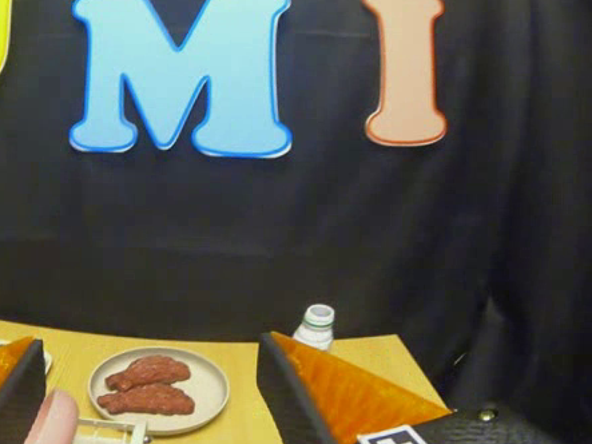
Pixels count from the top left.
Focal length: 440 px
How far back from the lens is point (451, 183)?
75.7 cm
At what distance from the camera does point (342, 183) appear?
70.2 cm
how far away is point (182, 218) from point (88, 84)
28.1 cm
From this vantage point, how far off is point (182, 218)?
66.8 cm
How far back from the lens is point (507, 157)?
76.8 cm
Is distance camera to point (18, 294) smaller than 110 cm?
yes
